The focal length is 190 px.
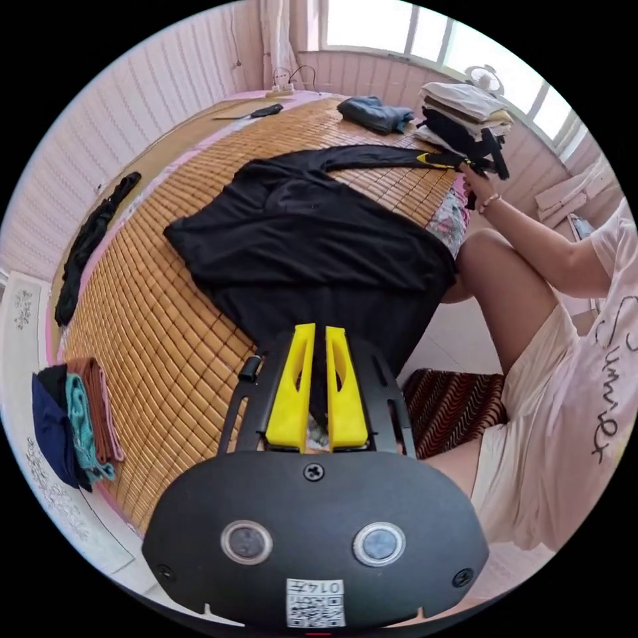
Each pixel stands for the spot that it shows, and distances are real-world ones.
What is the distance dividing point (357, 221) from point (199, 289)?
1.051 ft

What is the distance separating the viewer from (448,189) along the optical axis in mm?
373

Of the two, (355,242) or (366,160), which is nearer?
(355,242)

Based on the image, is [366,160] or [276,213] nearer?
[276,213]

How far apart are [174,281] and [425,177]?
0.691 meters

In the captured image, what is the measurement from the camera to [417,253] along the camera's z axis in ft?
0.989

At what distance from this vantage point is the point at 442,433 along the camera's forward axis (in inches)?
15.04

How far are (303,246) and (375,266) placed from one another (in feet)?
0.414

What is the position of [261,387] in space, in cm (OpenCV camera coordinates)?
(-2.6, 2.8, 7.7)

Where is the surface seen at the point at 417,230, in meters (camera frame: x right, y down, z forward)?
(0.197, -0.189, 0.320)

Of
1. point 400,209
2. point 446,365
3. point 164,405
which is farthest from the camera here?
point 446,365

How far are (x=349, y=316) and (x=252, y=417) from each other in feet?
0.799

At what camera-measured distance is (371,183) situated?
36.4 cm

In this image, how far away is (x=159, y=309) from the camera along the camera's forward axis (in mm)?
301

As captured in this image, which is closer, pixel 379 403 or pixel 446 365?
pixel 379 403

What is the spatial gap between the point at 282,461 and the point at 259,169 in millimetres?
553

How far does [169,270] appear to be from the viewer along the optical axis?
321 millimetres

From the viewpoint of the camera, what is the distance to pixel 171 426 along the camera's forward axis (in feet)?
0.838

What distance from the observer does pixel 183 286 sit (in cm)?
31.3

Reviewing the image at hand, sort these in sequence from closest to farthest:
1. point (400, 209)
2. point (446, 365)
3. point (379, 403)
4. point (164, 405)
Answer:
point (379, 403)
point (164, 405)
point (400, 209)
point (446, 365)

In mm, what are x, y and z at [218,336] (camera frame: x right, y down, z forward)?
(-173, 20, 290)

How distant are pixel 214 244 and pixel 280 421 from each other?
14.24 inches

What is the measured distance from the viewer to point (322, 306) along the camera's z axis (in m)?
0.294
